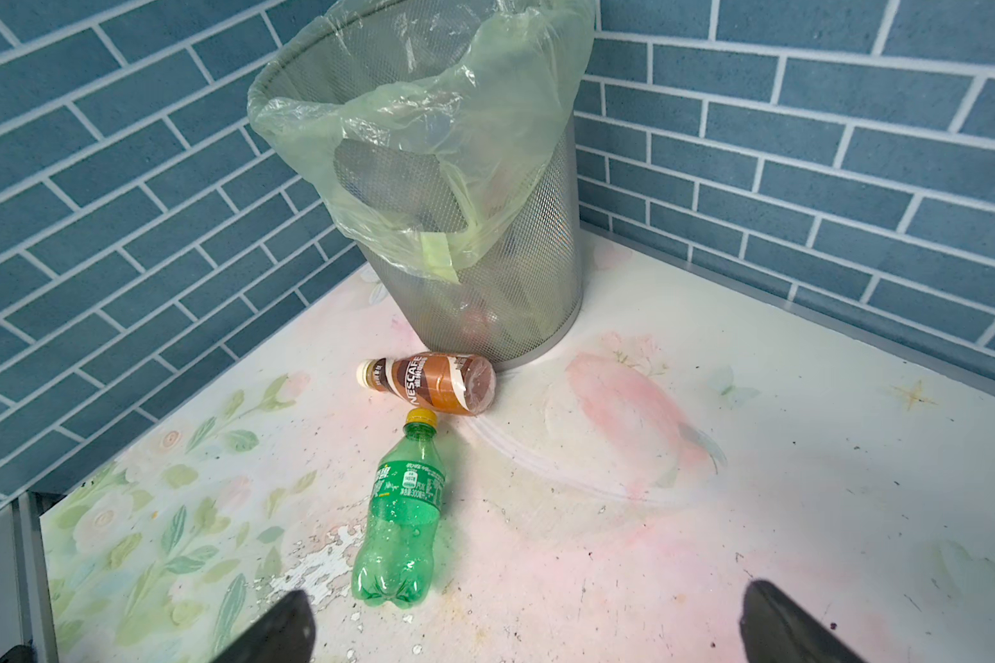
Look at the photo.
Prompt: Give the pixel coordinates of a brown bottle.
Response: <429, 387>

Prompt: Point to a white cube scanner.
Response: I can't answer that: there isn't a white cube scanner in the photo.

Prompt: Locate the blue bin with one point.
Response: This image doesn't seem to have a blue bin in it.

